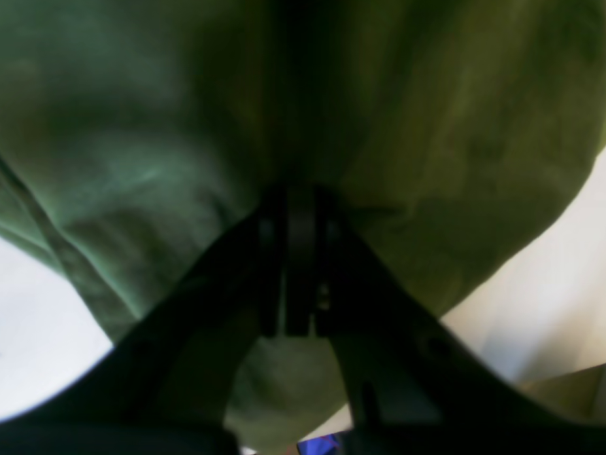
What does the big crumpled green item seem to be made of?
Soft fabric

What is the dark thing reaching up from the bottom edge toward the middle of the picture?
It looks like a dark gripper with its jaws pointing into the scene.

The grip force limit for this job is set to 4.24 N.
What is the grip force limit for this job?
The grip force limit is 4.24 N.

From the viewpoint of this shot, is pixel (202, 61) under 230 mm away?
Yep

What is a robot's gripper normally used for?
Grasping and holding objects

